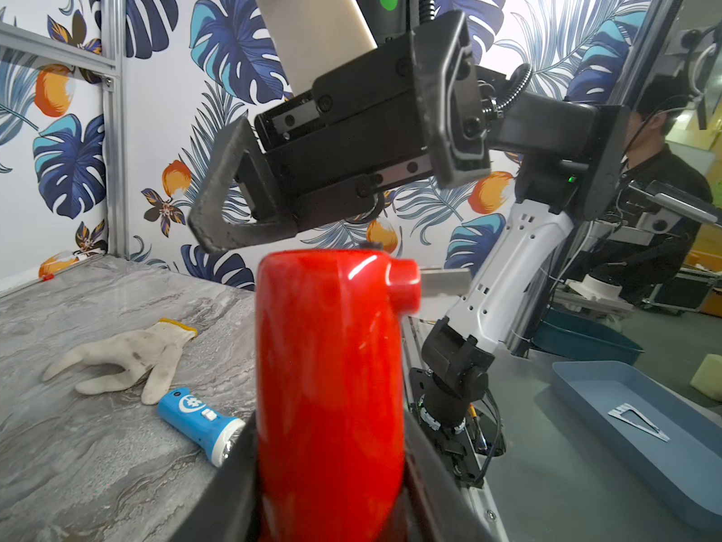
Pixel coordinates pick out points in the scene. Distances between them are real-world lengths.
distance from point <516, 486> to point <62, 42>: 40.0 in
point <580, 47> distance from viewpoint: 22.2 in
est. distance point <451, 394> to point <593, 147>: 13.0 in
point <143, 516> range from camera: 11.0 in
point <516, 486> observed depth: 16.8 in
